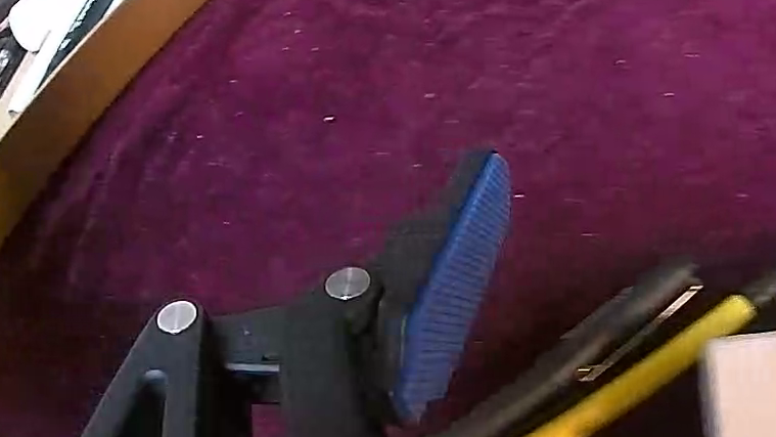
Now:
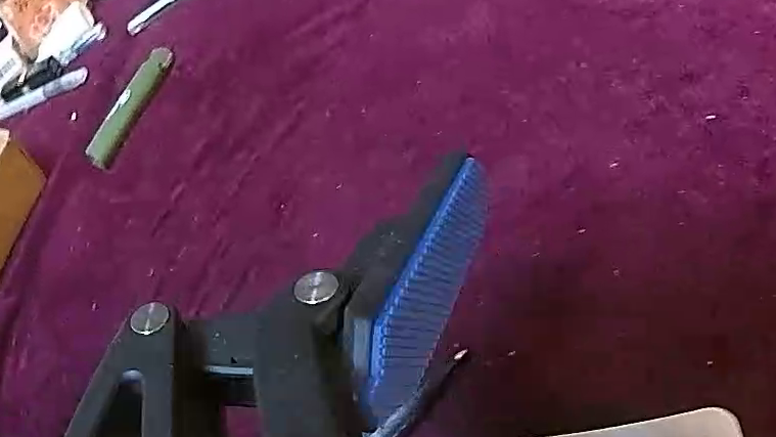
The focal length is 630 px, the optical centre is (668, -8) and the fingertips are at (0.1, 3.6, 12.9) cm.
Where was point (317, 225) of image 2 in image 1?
[672, 91]
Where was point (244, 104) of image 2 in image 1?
out of view
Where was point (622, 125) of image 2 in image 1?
out of view
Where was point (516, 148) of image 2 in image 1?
out of view
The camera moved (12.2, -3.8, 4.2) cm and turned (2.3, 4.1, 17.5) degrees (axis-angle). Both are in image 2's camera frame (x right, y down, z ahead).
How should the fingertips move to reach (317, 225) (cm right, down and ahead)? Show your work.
Same point in image 1: (672, 91)
Lens distortion: too large to triangulate
Depth by eye ≈ 18.7 cm
Right of the camera ≈ -12.5 cm
Down from the camera ≈ 8.3 cm
From the fingertips = (right, down, depth) - fingertips = (-12.5, 8.3, 18.7) - (0.1, 3.6, 12.9) = (-12.6, 4.7, 5.8) cm
Between the fingers? no
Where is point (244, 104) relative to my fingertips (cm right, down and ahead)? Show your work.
Same point in image 1: out of view, so can't triangulate
Depth by eye ≈ 24.2 cm
Right of the camera ≈ -19.8 cm
Down from the camera ≈ 5.3 cm
From the fingertips = (right, down, depth) - fingertips = (-19.8, 5.3, 24.2) - (0.1, 3.6, 12.9) = (-19.9, 1.7, 11.3) cm
Between the fingers? no
